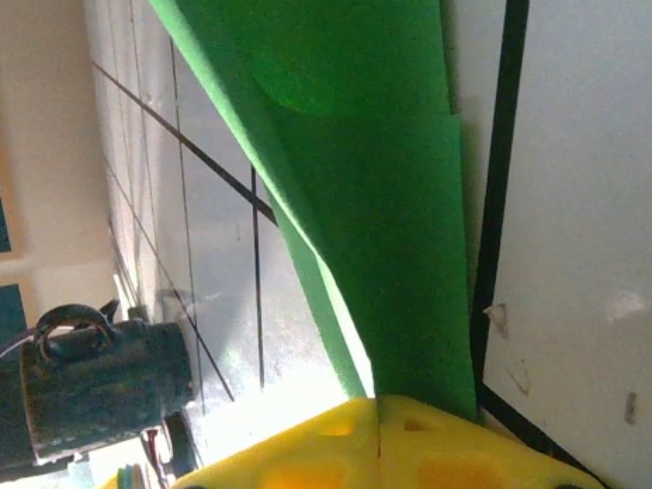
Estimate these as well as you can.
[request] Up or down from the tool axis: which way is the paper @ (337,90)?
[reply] Up.
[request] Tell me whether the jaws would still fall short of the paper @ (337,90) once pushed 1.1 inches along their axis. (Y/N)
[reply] N.
